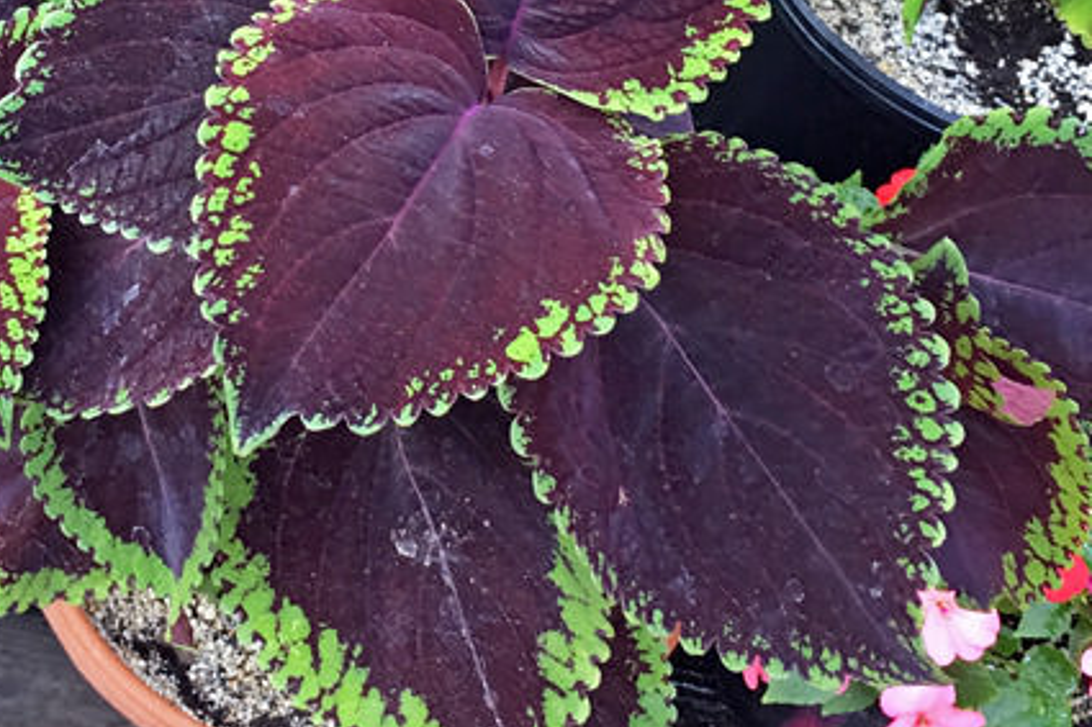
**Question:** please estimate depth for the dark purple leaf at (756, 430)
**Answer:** 59.0 centimetres

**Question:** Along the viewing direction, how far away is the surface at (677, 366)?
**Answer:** 59.9 centimetres

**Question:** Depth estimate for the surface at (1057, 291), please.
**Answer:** 67.2 centimetres

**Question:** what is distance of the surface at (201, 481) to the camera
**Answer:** 65.1 centimetres

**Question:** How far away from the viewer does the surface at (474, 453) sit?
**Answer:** 64.2 centimetres

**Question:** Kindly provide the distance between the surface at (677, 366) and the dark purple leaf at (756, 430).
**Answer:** 2.3 centimetres

